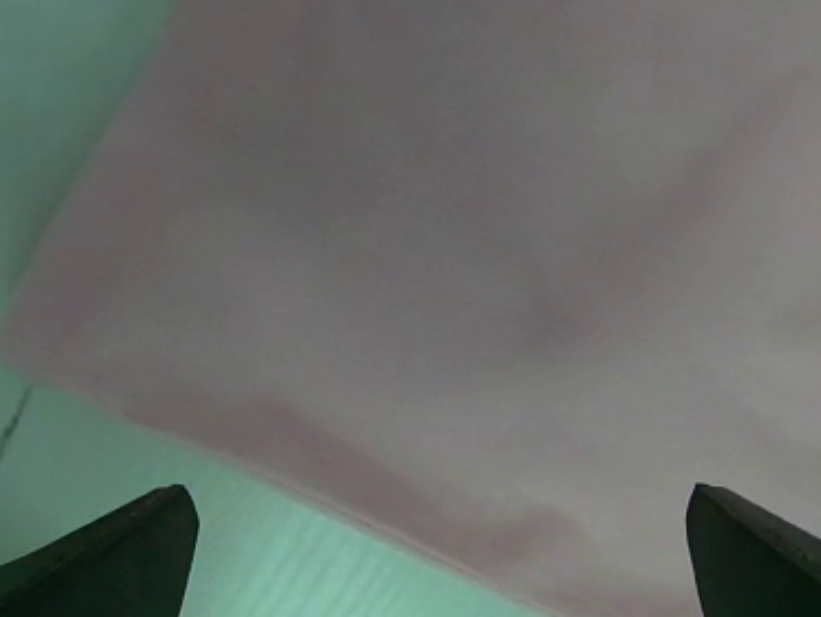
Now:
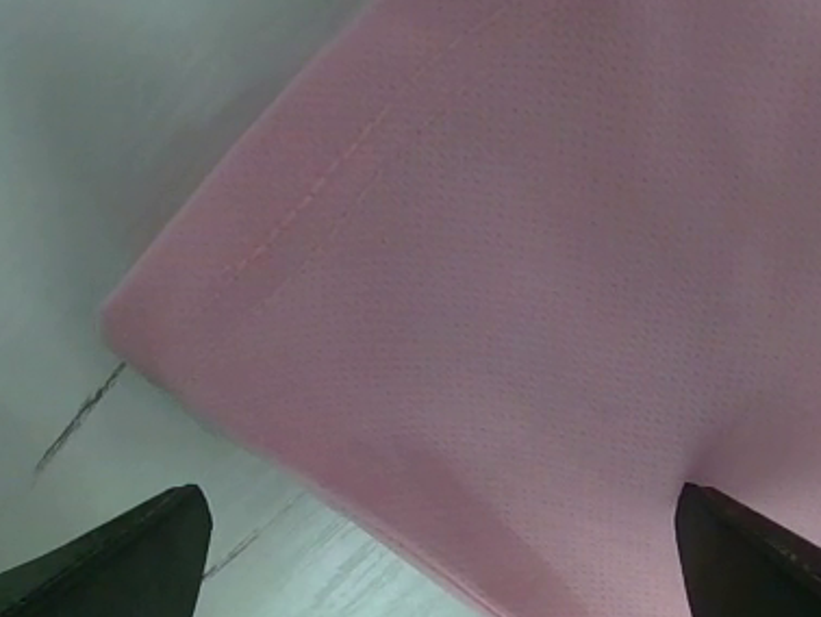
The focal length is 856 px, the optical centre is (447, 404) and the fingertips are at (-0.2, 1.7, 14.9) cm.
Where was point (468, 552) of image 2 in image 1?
[335, 480]
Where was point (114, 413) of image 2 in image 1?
[33, 433]
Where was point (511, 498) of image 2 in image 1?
[359, 429]
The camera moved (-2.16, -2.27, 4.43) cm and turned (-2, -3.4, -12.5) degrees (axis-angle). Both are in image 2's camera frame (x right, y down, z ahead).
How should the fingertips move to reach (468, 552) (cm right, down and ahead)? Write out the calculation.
In image 1: (335, 480)
Lens distortion: small
Corrected for the turn = (335, 480) rotated by (2, 3.4, 12.5) degrees = (376, 429)
Parallax in y = 429 - 552 = -123 px
Pixels from centre = 429 - 404 = 25 px
Depth = (focal length * move down - pixels from centre * move ahead) / parallax = (856 * (-2.27) - 25 * 4.43) / (-123) = (-1943.12 - 110.75) / (-123) = -2053.87 / (-123) = 16.7 cm
Right of the camera = (x - centre x) * depth / focal length = (468 - 447) * 16.7 / 856 = 0.4 cm
Down from the camera = (y - centre y) * depth / focal length = (552 - 404) * 16.7 / 856 = 2.9 cm
From the fingertips = (right, down, depth) - fingertips = (0.4, 2.9, 16.7) - (-0.2, 1.7, 14.9) = (0.6, 1.2, 1.8) cm
Would closing now pinch that exact spot? no
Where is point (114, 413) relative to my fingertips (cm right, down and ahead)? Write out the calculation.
In image 1: (33, 433)
Lens distortion: small
Corrected for the turn = (33, 433) rotated by (2, 3.4, 12.5) degrees = (100, 320)
Parallax in y = 320 - 413 = -93 px
Pixels from centre = 320 - 404 = -84 px
Depth = (focal length * move down - pixels from centre * move ahead) / parallax = (856 * (-2.27) - (-84) * 4.43) / (-93) = (-1943.12 - (-372.12)) / (-93) = -1571 / (-93) = 16.9 cm
Right of the camera = (x - centre x) * depth / focal length = (114 - 447) * 16.9 / 856 = -6.6 cm
Down from the camera = (y - centre y) * depth / focal length = (413 - 404) * 16.9 / 856 = 0.2 cm
From the fingertips = (right, down, depth) - fingertips = (-6.6, 0.2, 16.9) - (-0.2, 1.7, 14.9) = (-6.4, -1.5, 2.0) cm
Would closing now pinch that exact spot? no
